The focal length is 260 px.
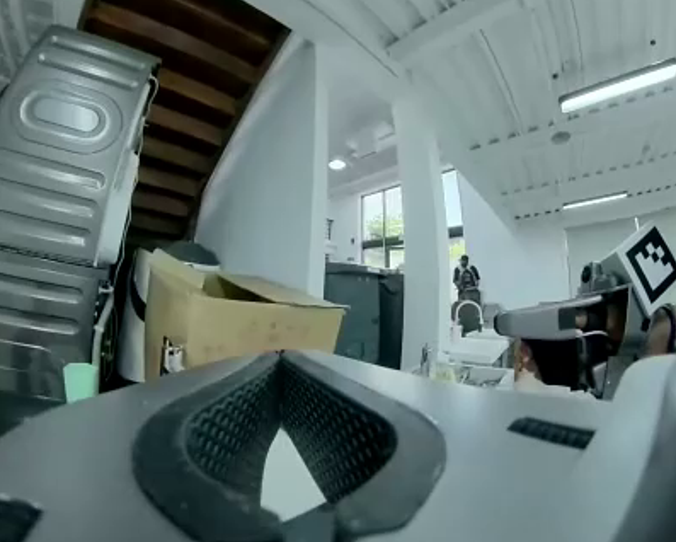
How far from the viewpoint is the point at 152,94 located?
0.729 m

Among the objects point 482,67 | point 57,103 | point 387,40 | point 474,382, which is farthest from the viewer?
point 482,67

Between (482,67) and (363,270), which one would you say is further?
(482,67)

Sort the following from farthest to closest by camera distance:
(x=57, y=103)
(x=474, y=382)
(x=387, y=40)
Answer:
1. (x=387, y=40)
2. (x=474, y=382)
3. (x=57, y=103)

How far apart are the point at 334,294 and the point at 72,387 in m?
1.167

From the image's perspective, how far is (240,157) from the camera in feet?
5.868

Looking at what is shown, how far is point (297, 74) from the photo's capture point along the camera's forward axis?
1367mm

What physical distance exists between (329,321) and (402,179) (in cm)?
135.6

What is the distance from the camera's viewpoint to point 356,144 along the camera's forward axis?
3.541 m

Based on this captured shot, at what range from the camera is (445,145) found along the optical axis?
2542mm

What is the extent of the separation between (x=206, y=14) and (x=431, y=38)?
1471 millimetres

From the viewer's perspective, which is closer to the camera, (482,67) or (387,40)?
(387,40)

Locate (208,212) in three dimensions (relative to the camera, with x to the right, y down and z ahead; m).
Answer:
(-1.193, -0.535, 2.134)

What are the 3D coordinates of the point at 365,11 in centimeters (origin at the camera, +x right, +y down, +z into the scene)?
(29.3, -167.0, 122.3)

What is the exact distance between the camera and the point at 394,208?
4.769 m

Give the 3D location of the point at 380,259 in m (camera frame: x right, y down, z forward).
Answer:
(0.810, -0.203, 5.001)

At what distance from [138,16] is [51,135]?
1.174 m

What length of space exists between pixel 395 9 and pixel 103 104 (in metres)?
1.840

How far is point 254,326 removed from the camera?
0.661 metres

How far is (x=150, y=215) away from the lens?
6.338ft

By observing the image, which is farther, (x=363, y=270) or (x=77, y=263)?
(x=363, y=270)

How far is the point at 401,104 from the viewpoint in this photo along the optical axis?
1.819 metres

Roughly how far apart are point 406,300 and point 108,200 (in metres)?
1.697
